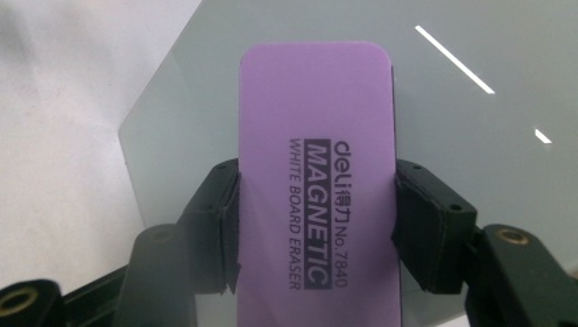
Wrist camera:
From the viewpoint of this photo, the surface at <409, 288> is 3.6 inches away.
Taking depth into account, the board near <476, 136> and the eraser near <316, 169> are 2.4 inches apart.
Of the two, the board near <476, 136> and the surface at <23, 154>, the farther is the surface at <23, 154>.
